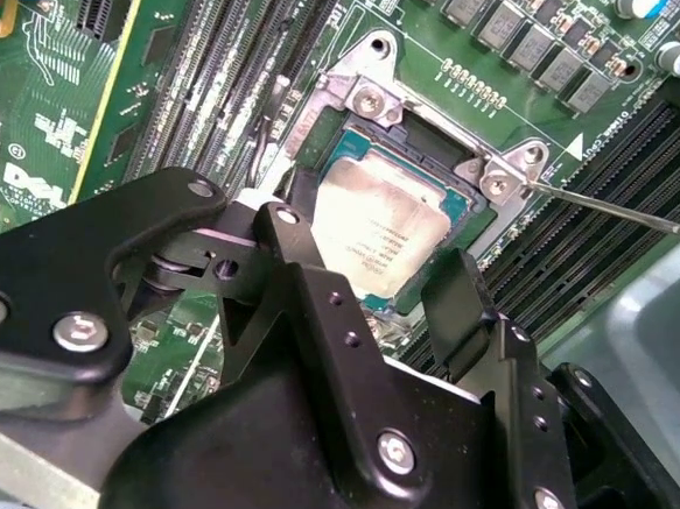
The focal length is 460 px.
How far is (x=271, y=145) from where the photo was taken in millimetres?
143

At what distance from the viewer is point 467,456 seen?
7.8 cm

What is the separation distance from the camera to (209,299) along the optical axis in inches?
7.08

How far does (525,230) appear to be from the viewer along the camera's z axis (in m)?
0.15

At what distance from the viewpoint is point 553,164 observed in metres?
0.14

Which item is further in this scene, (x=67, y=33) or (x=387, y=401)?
(x=67, y=33)

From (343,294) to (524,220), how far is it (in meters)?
0.09

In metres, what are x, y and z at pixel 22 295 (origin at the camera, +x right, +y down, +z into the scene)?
(-0.044, 0.006, 0.063)

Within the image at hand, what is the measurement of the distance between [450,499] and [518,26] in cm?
11.3

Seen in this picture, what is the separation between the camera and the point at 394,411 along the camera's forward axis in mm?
70

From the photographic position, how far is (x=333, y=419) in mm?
66

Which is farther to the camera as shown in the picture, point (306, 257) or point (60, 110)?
point (60, 110)

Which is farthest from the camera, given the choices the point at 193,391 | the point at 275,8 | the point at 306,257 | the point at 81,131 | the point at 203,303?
the point at 193,391

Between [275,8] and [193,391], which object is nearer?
[275,8]

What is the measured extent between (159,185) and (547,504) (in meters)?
0.09

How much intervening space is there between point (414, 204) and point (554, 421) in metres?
0.07

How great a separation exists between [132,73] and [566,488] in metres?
0.13

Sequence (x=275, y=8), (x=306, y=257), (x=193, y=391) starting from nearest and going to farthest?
(x=306, y=257)
(x=275, y=8)
(x=193, y=391)

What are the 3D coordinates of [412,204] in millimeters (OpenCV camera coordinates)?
(22, -16, 144)

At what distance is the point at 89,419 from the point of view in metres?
0.06

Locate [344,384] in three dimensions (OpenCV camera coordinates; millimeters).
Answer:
(1, 20, 69)

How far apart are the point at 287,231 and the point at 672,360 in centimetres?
12.8

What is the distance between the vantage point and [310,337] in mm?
78
